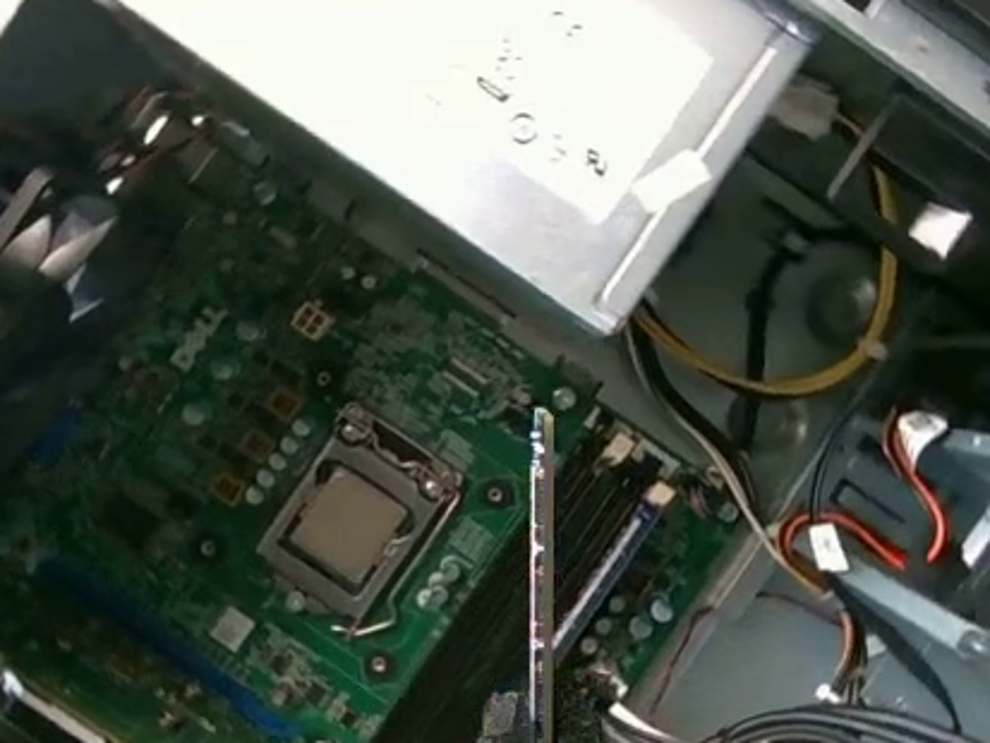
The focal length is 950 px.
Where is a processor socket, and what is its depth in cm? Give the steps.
Location: (377, 494)
Endpoints: (309, 593), (410, 442)
Apparent size = sqrt((410 - 309)**2 + (593 - 442)**2) = 182 px
True size ~ 6.5 cm
Distance = focal length * true size / apparent size = 950 * 6.5 / 182 = 33.9 cm
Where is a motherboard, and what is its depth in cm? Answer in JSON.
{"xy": [233, 605], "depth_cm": 34.5}
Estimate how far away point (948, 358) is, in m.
0.32
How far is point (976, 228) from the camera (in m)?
0.21
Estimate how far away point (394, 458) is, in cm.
34.2
